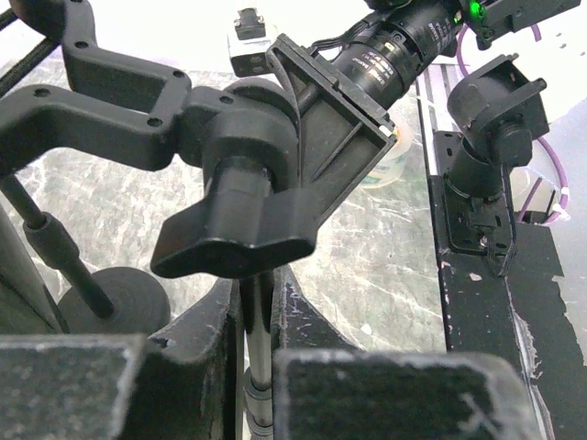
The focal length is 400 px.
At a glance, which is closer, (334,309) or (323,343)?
(323,343)

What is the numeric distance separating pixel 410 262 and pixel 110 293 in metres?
0.31

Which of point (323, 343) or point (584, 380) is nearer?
point (323, 343)

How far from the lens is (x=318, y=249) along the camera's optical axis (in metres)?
0.43

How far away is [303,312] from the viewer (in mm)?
95

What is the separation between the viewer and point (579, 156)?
52.9cm

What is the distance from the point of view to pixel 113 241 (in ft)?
1.43

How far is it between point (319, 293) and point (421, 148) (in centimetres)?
26.5

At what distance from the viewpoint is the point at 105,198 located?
477mm

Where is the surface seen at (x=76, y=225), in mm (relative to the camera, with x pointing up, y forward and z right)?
(-6, 450, -252)

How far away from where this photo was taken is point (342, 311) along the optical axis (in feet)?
1.27

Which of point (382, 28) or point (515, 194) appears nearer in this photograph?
point (382, 28)

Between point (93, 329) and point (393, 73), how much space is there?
33.3 cm

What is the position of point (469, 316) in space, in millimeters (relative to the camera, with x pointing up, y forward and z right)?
(-93, 383, 168)

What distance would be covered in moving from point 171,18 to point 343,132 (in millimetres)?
539

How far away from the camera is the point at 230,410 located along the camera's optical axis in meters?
0.09

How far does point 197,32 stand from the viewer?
0.67 meters

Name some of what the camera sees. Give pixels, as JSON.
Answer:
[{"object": "black wing knob", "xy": [234, 234]}]
